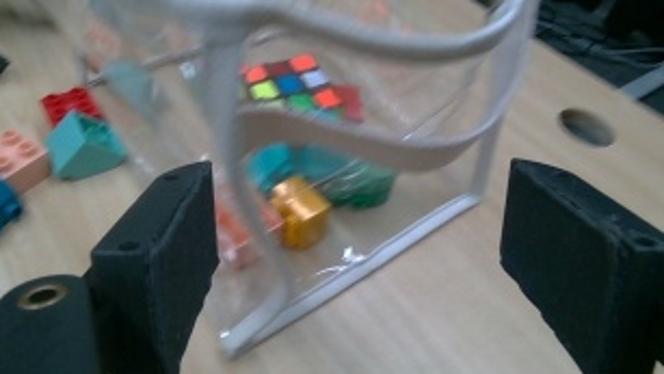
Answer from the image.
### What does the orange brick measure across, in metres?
Just about 0.029 m.

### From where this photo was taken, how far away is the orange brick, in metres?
The depth is 0.268 m.

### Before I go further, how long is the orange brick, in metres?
About 0.043 m, I think.

